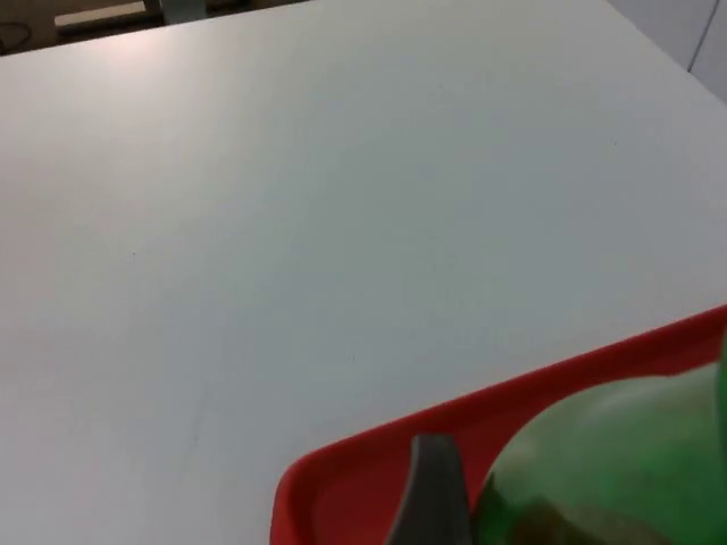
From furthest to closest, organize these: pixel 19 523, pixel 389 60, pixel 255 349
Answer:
pixel 389 60, pixel 255 349, pixel 19 523

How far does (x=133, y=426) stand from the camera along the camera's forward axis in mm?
362

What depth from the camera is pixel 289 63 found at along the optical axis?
575 millimetres

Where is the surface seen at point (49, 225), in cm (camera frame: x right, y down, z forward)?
(-20.5, -4.4, 45.7)

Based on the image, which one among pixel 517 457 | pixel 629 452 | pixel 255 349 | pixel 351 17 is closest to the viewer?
pixel 629 452

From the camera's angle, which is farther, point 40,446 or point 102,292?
point 102,292

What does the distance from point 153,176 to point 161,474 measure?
0.747ft

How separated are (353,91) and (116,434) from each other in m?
0.324

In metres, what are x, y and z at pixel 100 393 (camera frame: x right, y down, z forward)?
(-0.141, 0.054, 0.375)

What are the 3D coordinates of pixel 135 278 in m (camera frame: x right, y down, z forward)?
(-0.139, -0.008, 0.427)

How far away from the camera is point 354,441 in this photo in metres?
0.342

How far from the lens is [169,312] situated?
1.346 feet

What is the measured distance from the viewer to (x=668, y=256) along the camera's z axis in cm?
43.7

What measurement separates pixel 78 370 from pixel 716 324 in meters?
0.352

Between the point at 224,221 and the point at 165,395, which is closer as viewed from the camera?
the point at 165,395

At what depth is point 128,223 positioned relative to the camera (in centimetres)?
45.8

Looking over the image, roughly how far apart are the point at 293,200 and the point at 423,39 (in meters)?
0.223

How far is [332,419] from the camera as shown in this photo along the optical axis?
363 mm

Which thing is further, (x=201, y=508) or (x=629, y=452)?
(x=201, y=508)

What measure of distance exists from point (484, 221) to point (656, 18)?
0.913ft

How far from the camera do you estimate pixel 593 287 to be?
0.421m

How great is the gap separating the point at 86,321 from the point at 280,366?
0.119 m

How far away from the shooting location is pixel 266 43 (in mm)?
594
